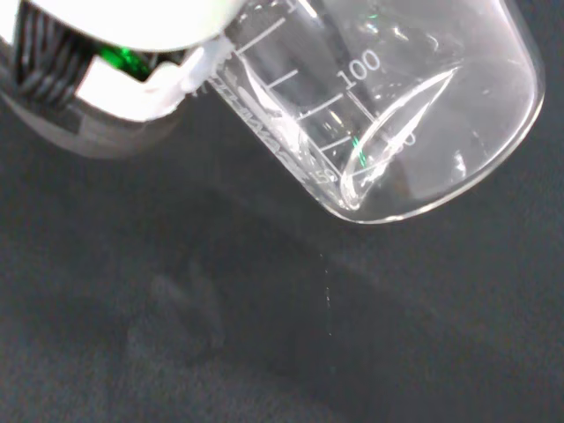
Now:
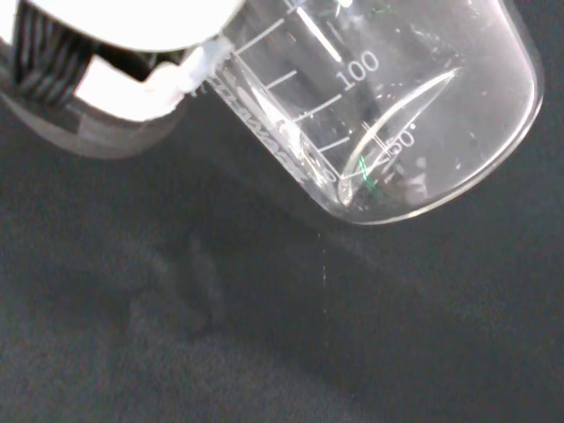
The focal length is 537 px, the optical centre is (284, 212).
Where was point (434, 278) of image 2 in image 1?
[444, 297]
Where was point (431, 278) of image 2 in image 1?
[442, 297]
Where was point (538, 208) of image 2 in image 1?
[552, 222]
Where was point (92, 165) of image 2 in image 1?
[90, 191]
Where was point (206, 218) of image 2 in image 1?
[204, 241]
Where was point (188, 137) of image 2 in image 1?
[185, 160]
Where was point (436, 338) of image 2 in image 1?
[451, 362]
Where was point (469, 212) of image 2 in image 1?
[478, 229]
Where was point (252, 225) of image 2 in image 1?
[251, 246]
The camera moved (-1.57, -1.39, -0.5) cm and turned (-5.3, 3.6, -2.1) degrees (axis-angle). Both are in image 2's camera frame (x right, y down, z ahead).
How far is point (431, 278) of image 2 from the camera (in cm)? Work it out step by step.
Same point in image 1: (442, 297)
Lens distortion: small
Without the rotation = (442, 297) rotated by (5.3, -3.6, 2.1) degrees = (402, 251)
Disparity in x = 402 - 431 = -29 px
Pixels from centre = 402 - 284 = 118 px
Depth = (focal length * move right - pixels from centre * move ahead) / disparity = (537 * (-1.57) - 118 * (-0.5)) / (-29) = (-843.09 - (-59)) / (-29) = -784.09 / (-29) = 27.0 cm
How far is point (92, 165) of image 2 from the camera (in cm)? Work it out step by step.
Same point in image 1: (90, 191)
Lens distortion: small
Without the rotation = (90, 191) rotated by (5.3, -3.6, 2.1) degrees = (51, 132)
Disparity in x = 51 - 92 = -41 px
Pixels from centre = 51 - 284 = -233 px
Depth = (focal length * move right - pixels from centre * move ahead) / disparity = (537 * (-1.57) - (-233) * (-0.5)) / (-41) = (-843.09 - 116.5) / (-41) = -959.59 / (-41) = 23.4 cm
